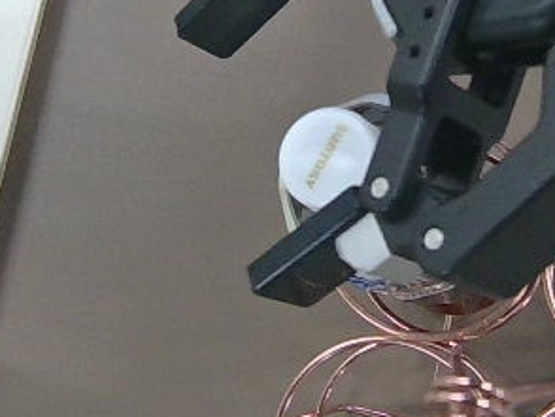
- the surface at x=140, y=204 distance from viewpoint: 47.3 cm
- the surface at x=34, y=80 camera depth: 48.8 cm
- measured depth of the surface at x=369, y=333: 45.1 cm
- the surface at x=514, y=412 distance from lens: 43.1 cm
- viewer distance to the surface at x=470, y=85: 19.2 cm
- farthest of the surface at x=325, y=287 and the surface at x=61, y=314: the surface at x=61, y=314
- d(the surface at x=140, y=204, the surface at x=325, y=287): 27.6 cm
